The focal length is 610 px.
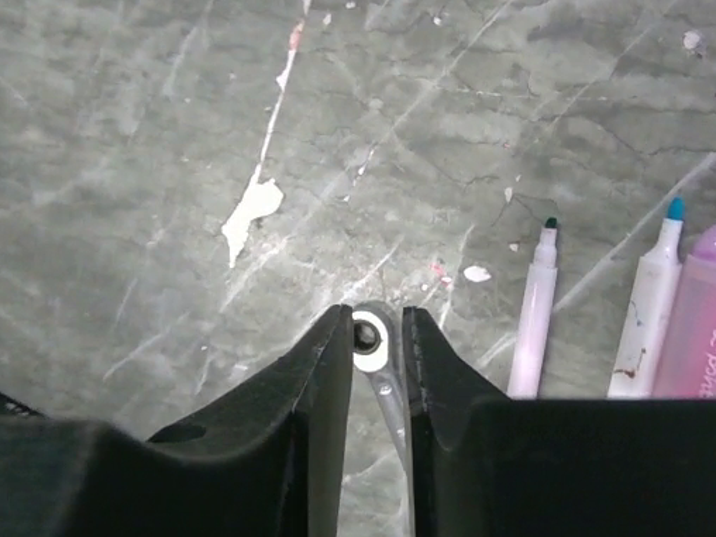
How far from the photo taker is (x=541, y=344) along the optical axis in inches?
7.85

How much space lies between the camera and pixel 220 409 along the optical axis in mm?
86

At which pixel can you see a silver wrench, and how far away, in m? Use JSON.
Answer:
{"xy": [369, 337], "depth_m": 0.219}

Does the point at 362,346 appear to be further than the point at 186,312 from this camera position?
No

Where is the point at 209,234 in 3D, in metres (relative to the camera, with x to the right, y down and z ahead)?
(-0.054, -0.013, 0.230)

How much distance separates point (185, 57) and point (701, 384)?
199mm

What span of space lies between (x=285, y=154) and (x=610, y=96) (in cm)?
10.8

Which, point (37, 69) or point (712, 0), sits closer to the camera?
point (712, 0)

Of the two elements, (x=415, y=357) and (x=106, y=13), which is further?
(x=106, y=13)

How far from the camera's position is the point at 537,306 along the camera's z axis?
19.6 cm

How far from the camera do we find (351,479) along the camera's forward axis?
0.235m

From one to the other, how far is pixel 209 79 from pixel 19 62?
0.081m

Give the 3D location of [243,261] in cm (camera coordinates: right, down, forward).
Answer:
(-4.2, -0.3, 22.8)

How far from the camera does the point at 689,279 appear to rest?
17.2 centimetres

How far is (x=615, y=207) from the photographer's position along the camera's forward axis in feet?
0.602

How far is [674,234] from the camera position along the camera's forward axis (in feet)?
0.569

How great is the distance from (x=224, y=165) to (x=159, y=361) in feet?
0.278

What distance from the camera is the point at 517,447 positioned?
0.033 m
